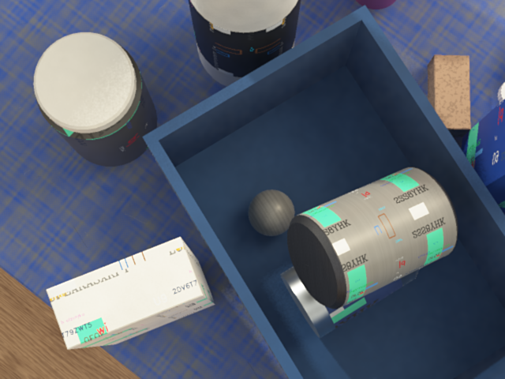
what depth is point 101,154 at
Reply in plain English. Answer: Point 101,154 lies at roughly 71.6 cm from the camera.
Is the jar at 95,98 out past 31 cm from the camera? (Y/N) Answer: Y.
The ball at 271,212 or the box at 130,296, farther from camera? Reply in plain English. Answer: Comparing how far the ball at 271,212 and the box at 130,296 are from the camera, the farther is the ball.
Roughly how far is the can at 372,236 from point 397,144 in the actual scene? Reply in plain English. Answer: The estimated distance from point 397,144 to the can at 372,236 is 18.4 cm.
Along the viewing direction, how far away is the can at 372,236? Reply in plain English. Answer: In this image, the depth of the can at 372,236 is roughly 61.3 cm.
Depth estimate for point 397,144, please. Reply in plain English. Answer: Point 397,144 is at a depth of 77.6 cm.
